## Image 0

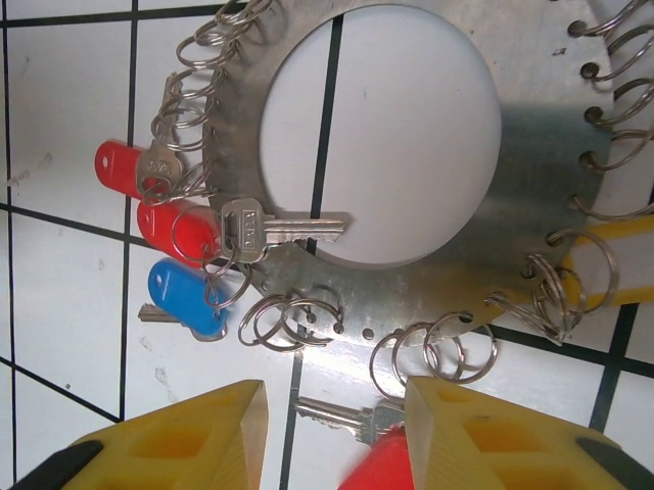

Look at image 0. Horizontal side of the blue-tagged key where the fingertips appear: right
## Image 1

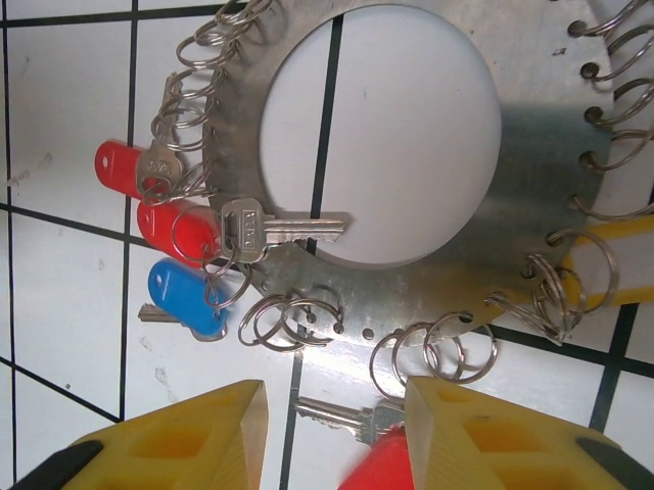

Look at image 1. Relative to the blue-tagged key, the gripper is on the right.
